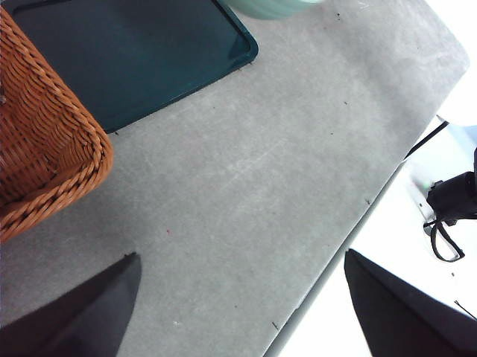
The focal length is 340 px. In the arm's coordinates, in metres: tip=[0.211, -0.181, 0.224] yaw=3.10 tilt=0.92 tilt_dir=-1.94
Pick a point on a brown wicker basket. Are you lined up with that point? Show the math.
Brown wicker basket: pixel (55, 150)
Going straight down, the gripper lands at: (152, 320)
Offset right in the image ≈ -0.100 m
Offset up in the image ≈ 0.124 m
Image right, in the arm's axes = (cos(yaw), sin(yaw)) = (cos(3.10), sin(3.10)) = (-0.999, 0.042)
Image up, in the arm's axes = (-sin(yaw), cos(yaw)) = (-0.042, -0.999)
Move = offset right × image right + offset up × image up = -0.100 × (-0.999, 0.042) + 0.124 × (-0.042, -0.999) = (0.095, -0.128) m
Goal = tip + move = (0.211, -0.181) + (0.095, -0.128) = (0.306, -0.309) m
Distance to move = √(0.095² + (-0.128)²) = 0.159 m
Lined up (within 0.02 m)? 0.159 ≥ 0.02, so no
